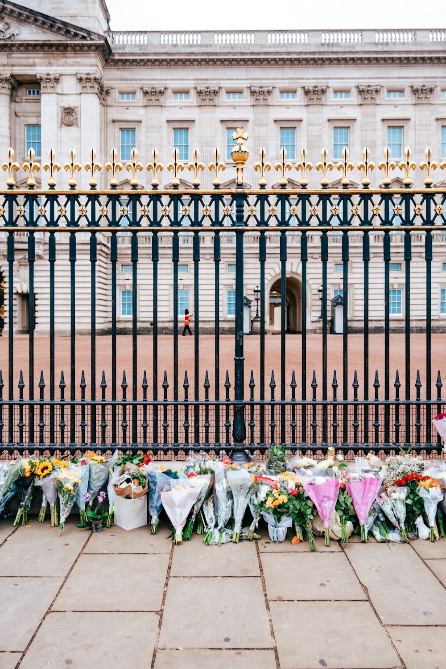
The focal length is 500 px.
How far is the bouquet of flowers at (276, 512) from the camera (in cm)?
325.8
